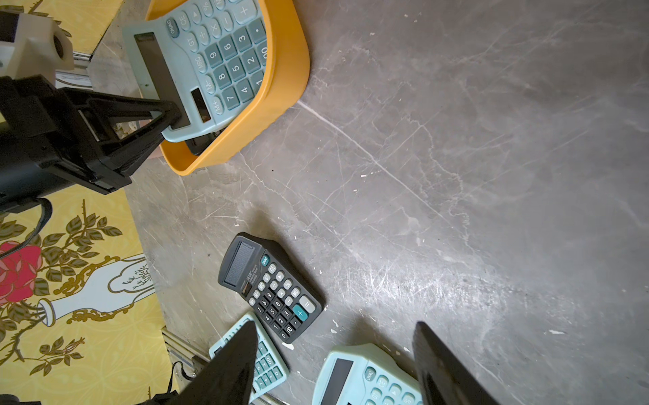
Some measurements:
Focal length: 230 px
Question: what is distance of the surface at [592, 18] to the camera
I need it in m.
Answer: 0.132 meters

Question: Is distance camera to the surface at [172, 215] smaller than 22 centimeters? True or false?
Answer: false

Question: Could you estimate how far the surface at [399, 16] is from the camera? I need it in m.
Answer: 0.186 meters

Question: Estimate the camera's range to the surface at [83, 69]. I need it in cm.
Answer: 60.8 centimeters

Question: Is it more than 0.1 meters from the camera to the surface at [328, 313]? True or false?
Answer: true

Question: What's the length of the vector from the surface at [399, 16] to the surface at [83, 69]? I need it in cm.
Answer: 85.3 centimeters

